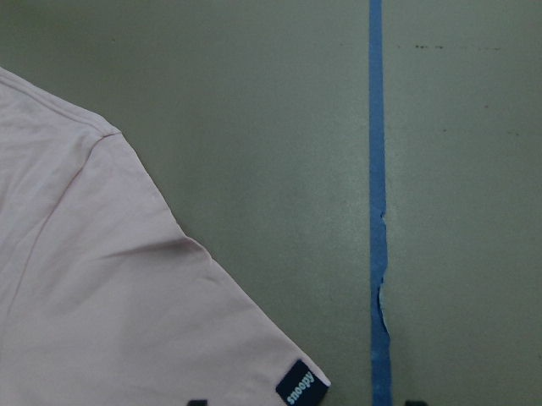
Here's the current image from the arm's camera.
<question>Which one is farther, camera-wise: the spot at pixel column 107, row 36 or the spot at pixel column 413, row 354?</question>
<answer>the spot at pixel column 107, row 36</answer>
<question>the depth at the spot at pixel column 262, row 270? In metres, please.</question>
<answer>0.227m</answer>
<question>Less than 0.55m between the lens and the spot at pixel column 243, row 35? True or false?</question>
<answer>true</answer>
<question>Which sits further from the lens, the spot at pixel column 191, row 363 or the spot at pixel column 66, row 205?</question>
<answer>the spot at pixel column 66, row 205</answer>
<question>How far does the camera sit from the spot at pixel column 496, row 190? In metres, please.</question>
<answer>0.243m</answer>
